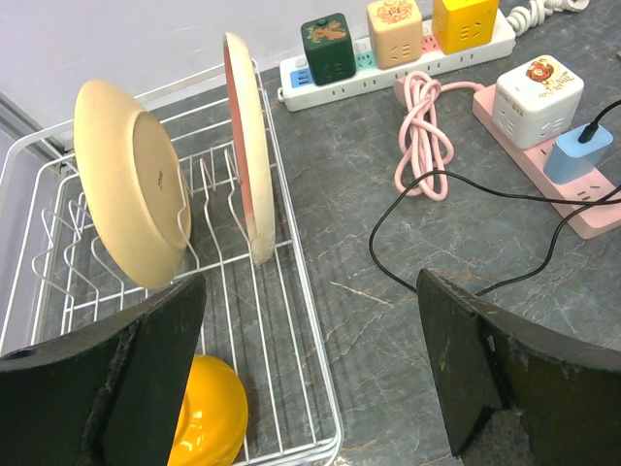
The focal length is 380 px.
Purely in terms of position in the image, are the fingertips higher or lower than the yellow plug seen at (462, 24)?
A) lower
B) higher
A)
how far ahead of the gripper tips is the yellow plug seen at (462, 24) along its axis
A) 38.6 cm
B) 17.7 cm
A)
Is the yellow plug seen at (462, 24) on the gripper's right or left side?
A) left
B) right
B)
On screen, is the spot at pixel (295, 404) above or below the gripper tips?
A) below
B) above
A)
